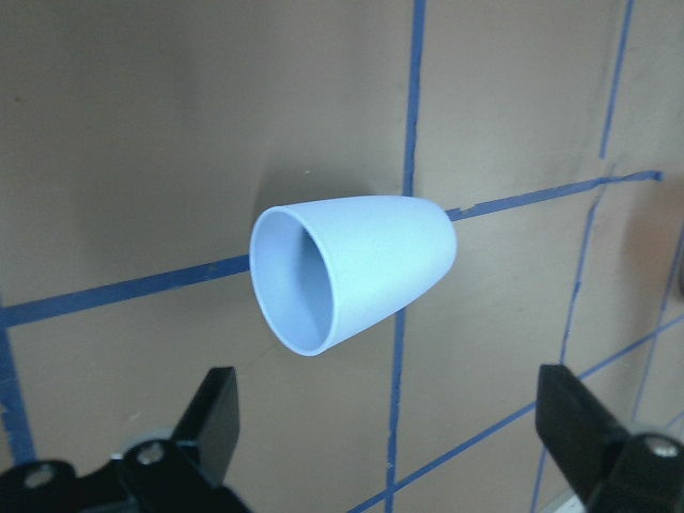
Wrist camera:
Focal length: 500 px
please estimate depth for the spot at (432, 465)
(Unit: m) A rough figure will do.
0.46 metres
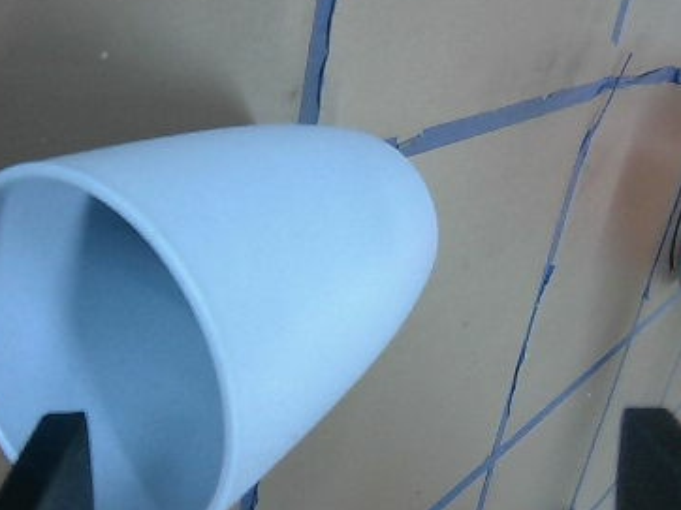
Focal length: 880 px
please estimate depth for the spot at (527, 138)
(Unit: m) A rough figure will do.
0.41 metres
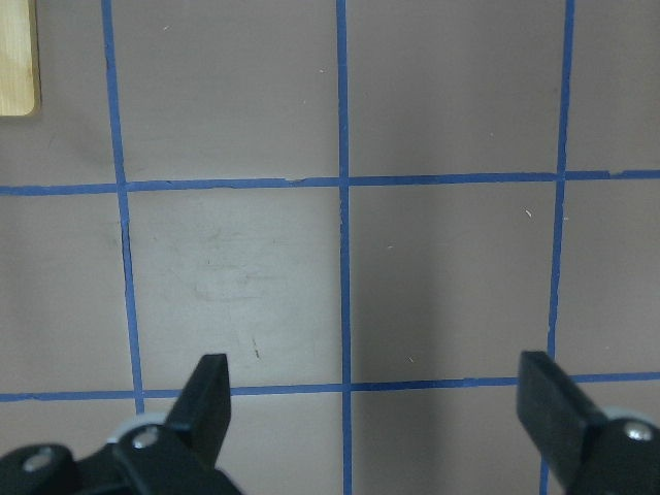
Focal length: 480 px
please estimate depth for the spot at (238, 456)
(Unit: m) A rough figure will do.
0.56 metres
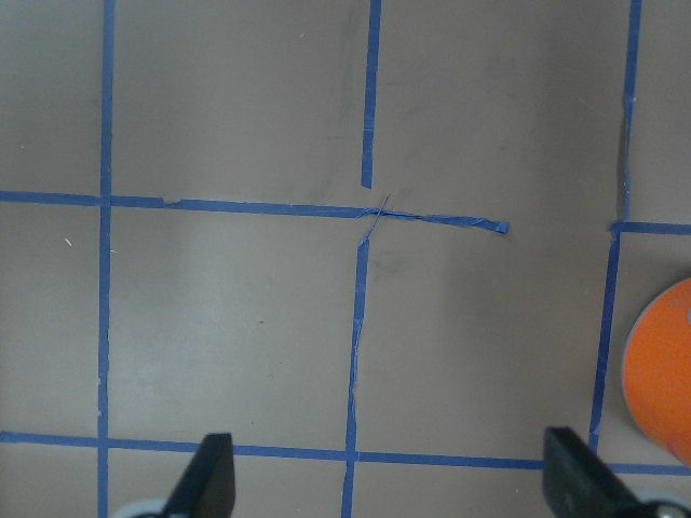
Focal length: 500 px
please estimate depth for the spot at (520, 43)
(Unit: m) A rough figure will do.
0.45 metres
